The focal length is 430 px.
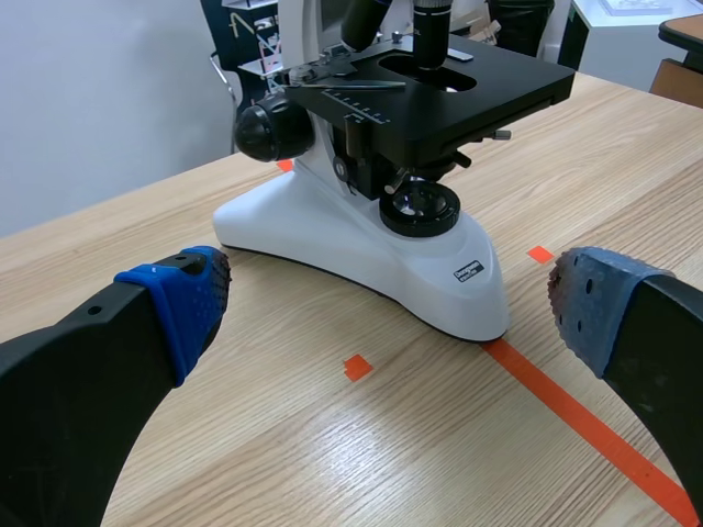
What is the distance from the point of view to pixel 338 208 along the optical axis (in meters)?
0.375

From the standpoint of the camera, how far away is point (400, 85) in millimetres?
258

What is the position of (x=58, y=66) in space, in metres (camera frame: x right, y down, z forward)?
(-0.817, -0.566, 1.178)

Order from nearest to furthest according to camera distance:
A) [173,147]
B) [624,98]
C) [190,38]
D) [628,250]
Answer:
[628,250] < [624,98] < [190,38] < [173,147]

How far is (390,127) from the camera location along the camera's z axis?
0.224 metres

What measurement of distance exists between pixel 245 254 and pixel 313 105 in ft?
0.694

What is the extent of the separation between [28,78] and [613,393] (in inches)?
58.65

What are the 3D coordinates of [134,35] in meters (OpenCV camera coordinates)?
(-0.647, -0.693, 1.254)

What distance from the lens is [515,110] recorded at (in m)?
0.244

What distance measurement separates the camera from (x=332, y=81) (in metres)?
0.270

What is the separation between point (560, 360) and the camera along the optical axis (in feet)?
1.076

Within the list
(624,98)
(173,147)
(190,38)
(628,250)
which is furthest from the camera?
(173,147)

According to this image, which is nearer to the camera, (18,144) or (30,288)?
(30,288)

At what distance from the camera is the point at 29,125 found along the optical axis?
119.8 cm

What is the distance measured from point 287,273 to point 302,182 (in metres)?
0.088

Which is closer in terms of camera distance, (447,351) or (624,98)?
(447,351)

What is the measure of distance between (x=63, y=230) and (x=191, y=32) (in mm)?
1128

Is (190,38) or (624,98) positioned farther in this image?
(190,38)

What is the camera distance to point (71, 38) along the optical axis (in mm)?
1169

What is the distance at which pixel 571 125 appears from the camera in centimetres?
60.0

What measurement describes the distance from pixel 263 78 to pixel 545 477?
1.326m

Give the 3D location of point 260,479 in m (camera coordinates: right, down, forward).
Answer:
(-0.061, 0.136, 0.280)

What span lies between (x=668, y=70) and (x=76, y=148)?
1.581 m
